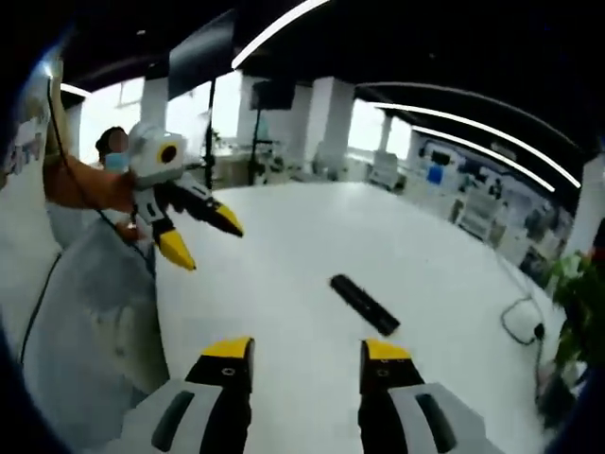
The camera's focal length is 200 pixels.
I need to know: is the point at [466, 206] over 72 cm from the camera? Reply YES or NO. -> YES
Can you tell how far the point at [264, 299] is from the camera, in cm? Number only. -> 33
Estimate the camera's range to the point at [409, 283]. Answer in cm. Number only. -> 41
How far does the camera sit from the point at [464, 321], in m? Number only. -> 0.31
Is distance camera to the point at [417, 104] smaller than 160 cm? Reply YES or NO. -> NO
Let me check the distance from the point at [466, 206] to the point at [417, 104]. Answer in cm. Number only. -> 330
